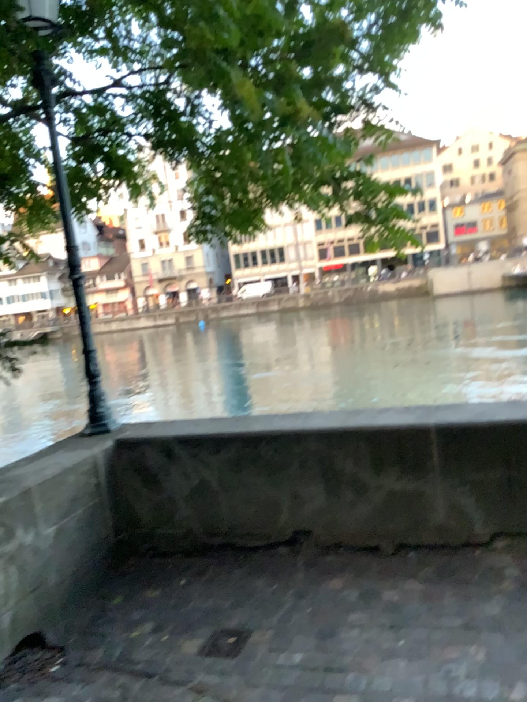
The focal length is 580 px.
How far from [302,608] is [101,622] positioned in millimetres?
1064

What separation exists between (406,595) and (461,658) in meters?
0.50

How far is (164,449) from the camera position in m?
3.62

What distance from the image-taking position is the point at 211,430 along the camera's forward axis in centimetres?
358

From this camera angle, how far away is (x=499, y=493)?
9.86 ft

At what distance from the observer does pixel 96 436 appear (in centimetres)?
367

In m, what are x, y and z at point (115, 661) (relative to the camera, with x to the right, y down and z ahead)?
(-0.67, 1.46, 2.66)

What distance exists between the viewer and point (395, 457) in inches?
124

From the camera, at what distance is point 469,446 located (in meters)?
3.02

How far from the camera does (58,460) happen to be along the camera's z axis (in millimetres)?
3145

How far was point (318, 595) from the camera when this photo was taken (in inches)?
114

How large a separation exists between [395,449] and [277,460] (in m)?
0.69

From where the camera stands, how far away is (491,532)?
3.06 m

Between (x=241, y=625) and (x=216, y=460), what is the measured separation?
1.02 metres

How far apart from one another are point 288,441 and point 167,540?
1.04 metres

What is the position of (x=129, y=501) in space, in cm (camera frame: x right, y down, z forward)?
(-84, 101, 367)

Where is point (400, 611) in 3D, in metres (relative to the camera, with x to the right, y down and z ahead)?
(0.63, 1.22, 2.63)

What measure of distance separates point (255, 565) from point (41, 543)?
1173mm
